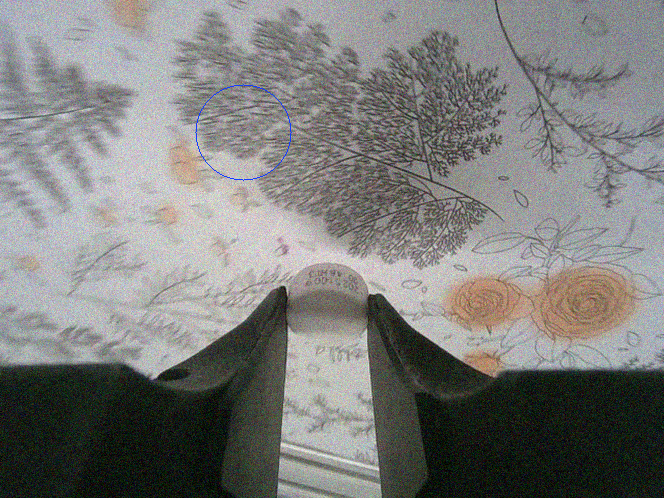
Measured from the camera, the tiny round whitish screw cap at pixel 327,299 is 13.8cm away.
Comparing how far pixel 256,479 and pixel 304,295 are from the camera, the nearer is pixel 256,479.
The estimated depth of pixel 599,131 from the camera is 14.0cm.
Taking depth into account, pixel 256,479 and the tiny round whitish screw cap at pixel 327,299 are 6.7cm apart.
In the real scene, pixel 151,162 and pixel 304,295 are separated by 9.0cm, point to point.
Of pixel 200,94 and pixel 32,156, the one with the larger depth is pixel 32,156.
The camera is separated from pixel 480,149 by 14.9cm.
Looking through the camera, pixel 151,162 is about 17.0cm away.
